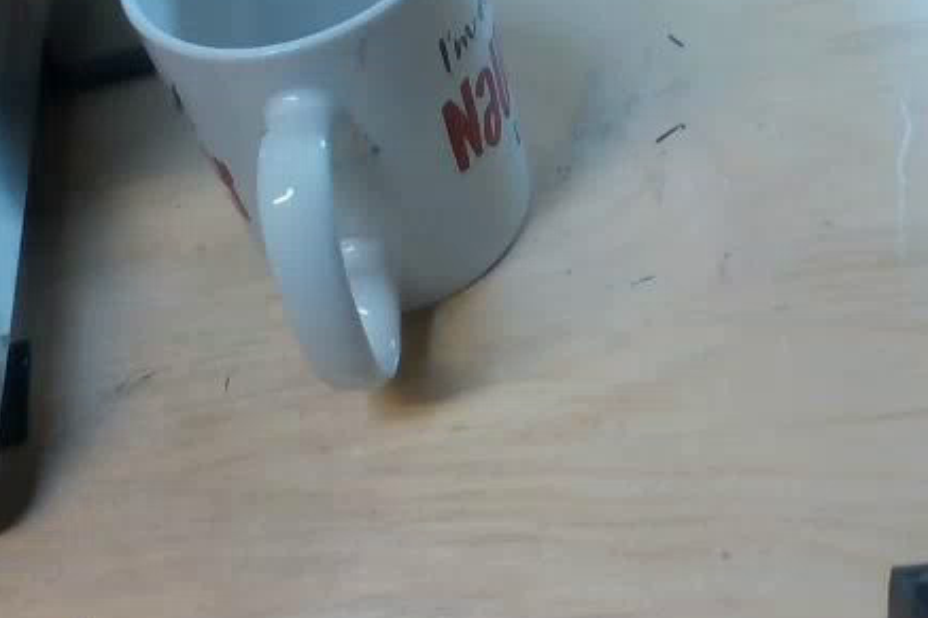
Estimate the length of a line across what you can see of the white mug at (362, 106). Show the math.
Actual size ≈ 7.5 cm
Edges: (202, 145), (504, 73)
Size in pixels = √((504 - 202)² + (145 - 73)²) = 310 px
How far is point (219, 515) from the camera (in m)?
0.33
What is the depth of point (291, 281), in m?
0.28
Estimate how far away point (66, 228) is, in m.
0.40
